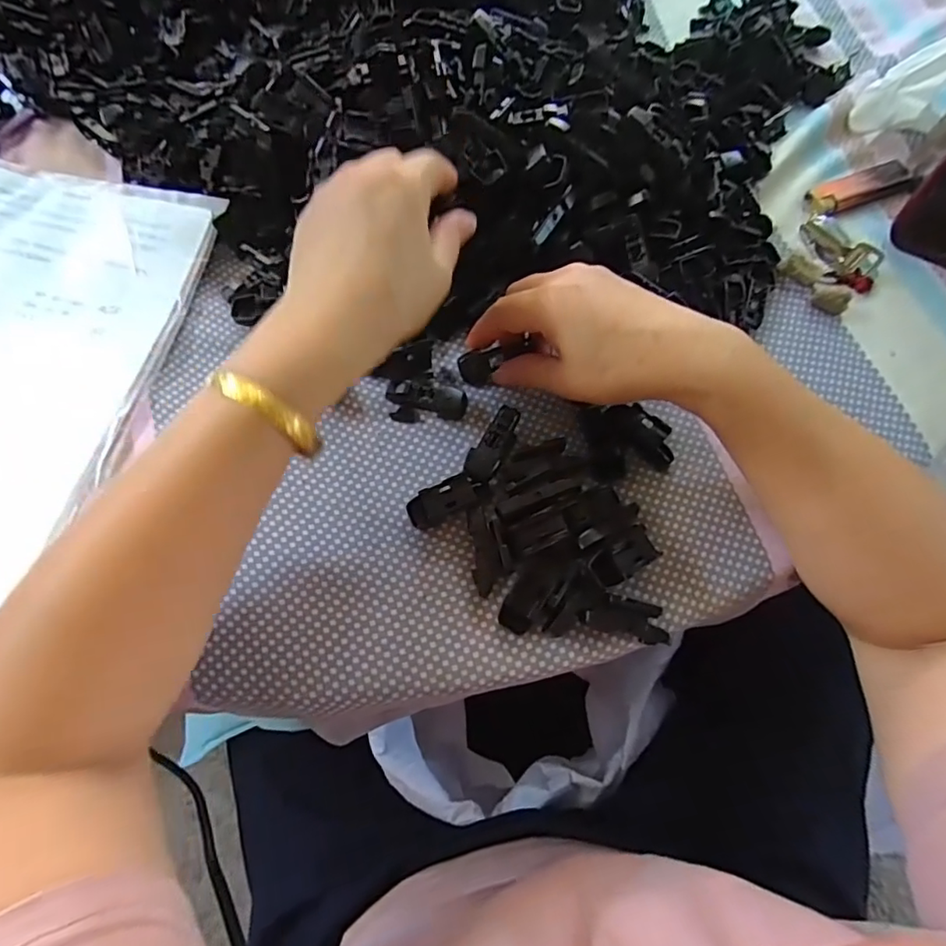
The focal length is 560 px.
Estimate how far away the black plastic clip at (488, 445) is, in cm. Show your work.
Opposite edges: (519, 412), (471, 478)
Physical span ≈ 4.6 cm
Span in pixels = √((519 − 471)² + (478 − 412)²) = 82 px
Depth = focal length × physical span ÷ span in pixels = 560 × 4.6 ÷ 82 = 31.4 cm
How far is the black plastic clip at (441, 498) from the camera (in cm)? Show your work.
Opposite edges: (410, 522), (482, 485)
Physical span ≈ 4.4 cm
Span in pixels = √((482 − 410)² + (522 − 485)²) = 81 px
Depth = focal length × physical span ÷ span in pixels = 560 × 4.4 ÷ 81 = 30.4 cm
